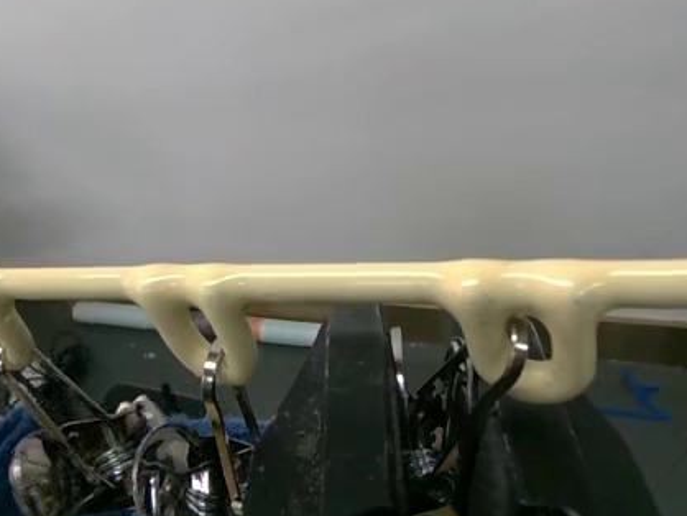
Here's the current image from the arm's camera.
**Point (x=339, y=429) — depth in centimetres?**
The depth of point (x=339, y=429) is 6.6 centimetres.

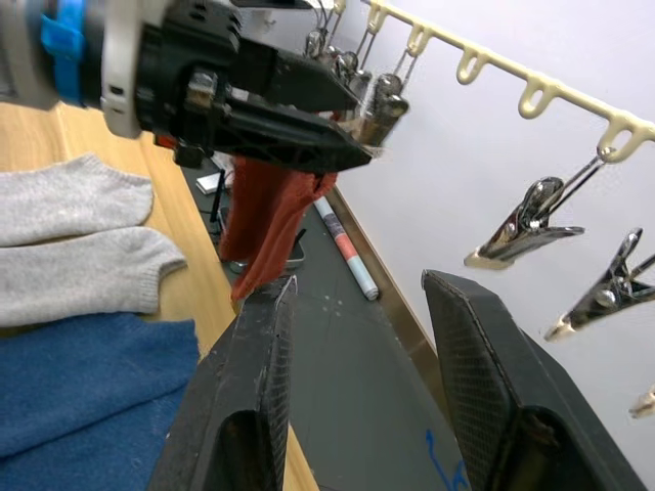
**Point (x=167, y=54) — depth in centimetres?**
The depth of point (x=167, y=54) is 15.1 centimetres.

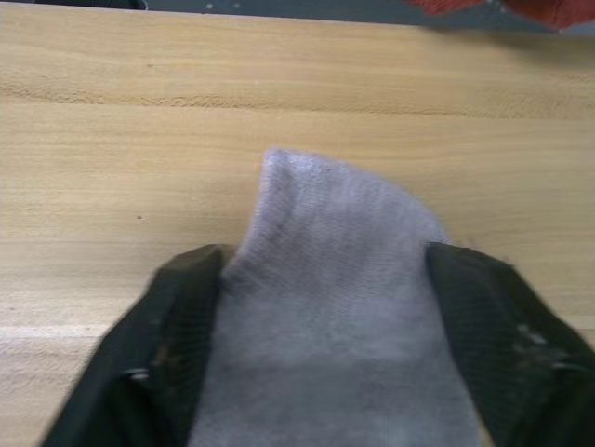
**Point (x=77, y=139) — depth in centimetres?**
The depth of point (x=77, y=139) is 11.7 centimetres.

